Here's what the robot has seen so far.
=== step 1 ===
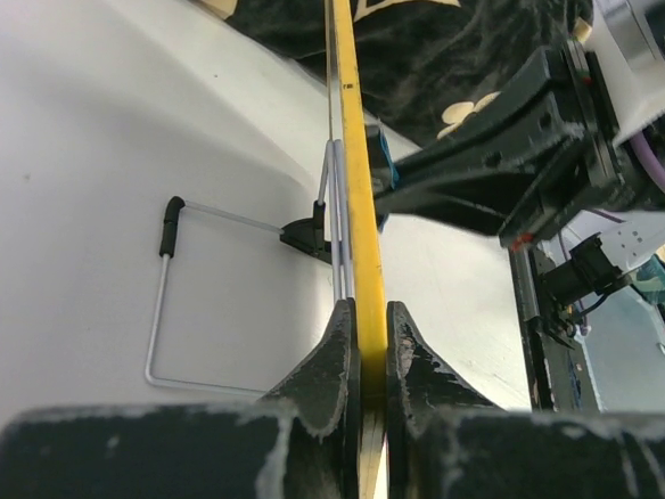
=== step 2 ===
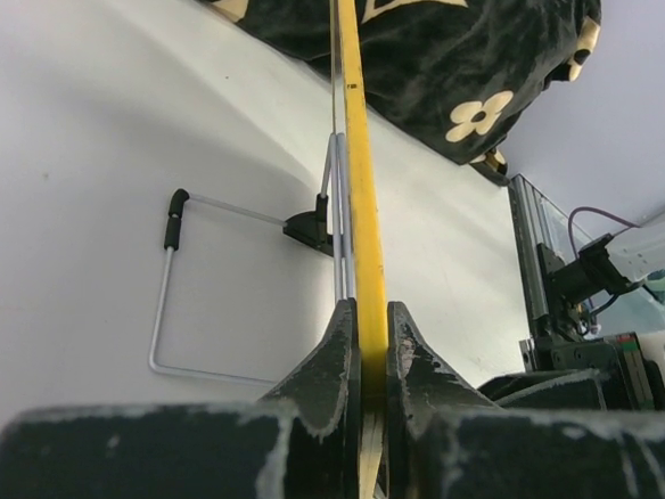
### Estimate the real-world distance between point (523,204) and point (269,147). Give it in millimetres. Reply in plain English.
From point (523,204) to point (269,147) it is 574 millimetres.

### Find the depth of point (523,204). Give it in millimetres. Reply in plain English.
Point (523,204) sits 905 millimetres from the camera.

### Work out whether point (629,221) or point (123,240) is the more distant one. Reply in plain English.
In this photo, of point (629,221) and point (123,240), the more distant one is point (629,221).

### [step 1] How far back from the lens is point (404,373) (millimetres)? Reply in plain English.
From where the picture was taken, point (404,373) is about 87 millimetres away.

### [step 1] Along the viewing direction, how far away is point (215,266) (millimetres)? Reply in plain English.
Point (215,266) has a depth from the camera of 398 millimetres.

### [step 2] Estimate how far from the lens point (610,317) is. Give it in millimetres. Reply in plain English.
The z-distance from the camera to point (610,317) is 875 millimetres.

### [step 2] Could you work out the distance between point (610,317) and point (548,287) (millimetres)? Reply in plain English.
The distance from point (610,317) to point (548,287) is 237 millimetres.

